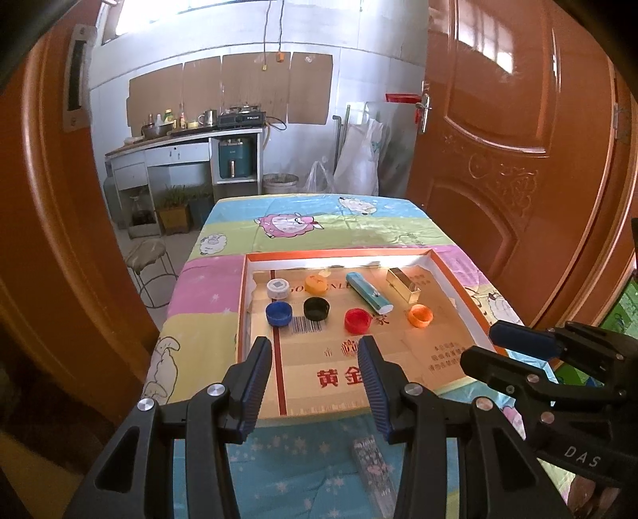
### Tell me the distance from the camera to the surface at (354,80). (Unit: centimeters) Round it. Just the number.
152

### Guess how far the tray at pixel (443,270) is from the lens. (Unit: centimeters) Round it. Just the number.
35

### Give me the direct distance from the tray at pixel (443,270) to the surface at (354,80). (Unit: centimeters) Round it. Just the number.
202

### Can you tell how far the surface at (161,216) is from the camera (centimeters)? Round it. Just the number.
155

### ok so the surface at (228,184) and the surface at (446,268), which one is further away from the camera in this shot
surface at (228,184)

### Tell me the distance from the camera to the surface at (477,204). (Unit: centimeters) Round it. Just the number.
65

